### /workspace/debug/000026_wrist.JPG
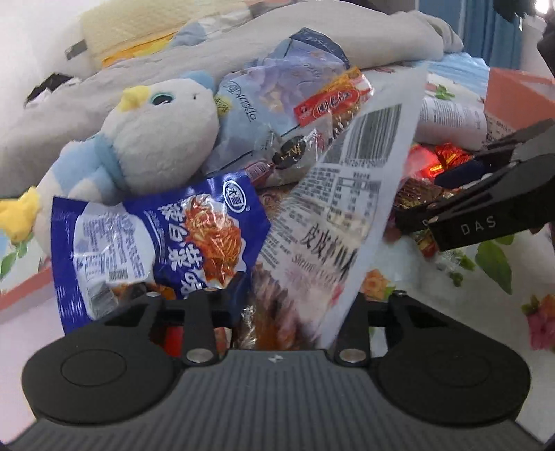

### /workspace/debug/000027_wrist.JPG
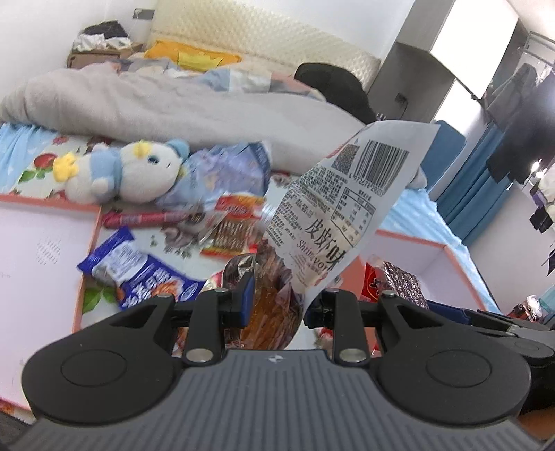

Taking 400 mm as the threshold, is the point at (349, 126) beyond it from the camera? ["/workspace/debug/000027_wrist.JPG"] Yes
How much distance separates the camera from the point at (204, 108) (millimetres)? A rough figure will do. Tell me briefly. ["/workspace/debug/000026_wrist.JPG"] That's 221 mm.
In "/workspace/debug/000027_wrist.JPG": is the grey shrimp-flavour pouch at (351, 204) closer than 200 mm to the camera Yes
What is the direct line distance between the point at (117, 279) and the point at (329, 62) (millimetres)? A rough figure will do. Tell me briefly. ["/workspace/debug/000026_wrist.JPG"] I'd say 329 mm.
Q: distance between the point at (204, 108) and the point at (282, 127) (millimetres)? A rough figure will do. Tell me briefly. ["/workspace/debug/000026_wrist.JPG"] Roughly 97 mm in a straight line.
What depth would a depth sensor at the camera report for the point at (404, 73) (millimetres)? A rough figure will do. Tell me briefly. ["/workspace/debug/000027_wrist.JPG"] It's roughly 1845 mm from the lens.
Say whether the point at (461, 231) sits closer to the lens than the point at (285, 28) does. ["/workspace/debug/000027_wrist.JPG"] No
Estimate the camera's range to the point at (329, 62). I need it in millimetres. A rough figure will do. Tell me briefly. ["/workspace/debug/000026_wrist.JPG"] Close to 288 mm.
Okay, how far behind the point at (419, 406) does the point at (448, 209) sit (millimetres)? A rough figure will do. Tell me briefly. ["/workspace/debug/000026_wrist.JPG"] It's 95 mm deeper.
